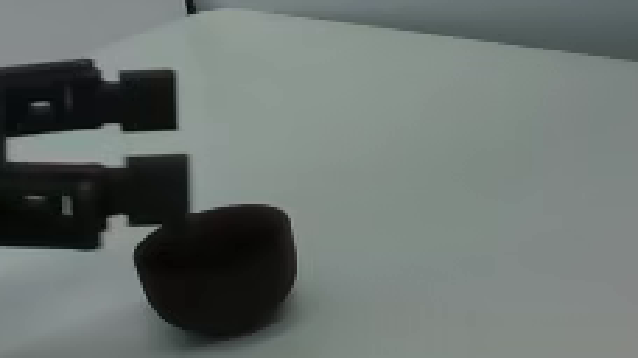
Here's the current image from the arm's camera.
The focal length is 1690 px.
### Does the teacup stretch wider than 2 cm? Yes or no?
yes

